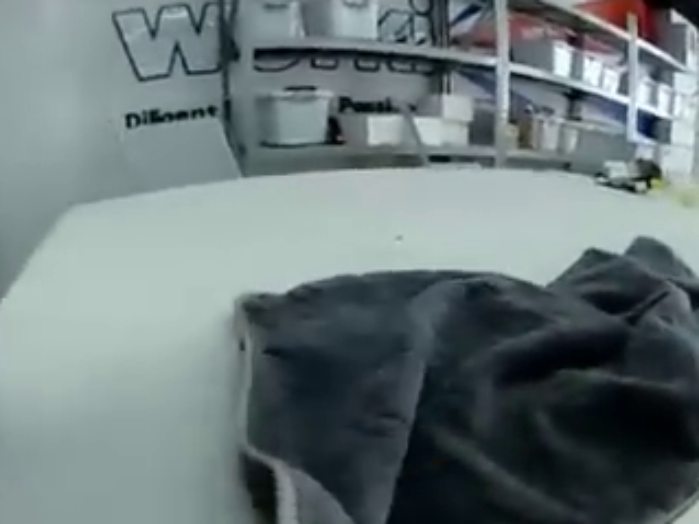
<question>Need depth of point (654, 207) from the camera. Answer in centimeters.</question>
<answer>It's 101.6 centimeters away.</answer>
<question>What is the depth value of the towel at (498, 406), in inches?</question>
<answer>9.7 inches or so.</answer>
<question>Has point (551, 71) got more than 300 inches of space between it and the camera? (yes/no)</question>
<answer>no</answer>
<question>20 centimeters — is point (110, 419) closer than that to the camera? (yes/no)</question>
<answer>no</answer>
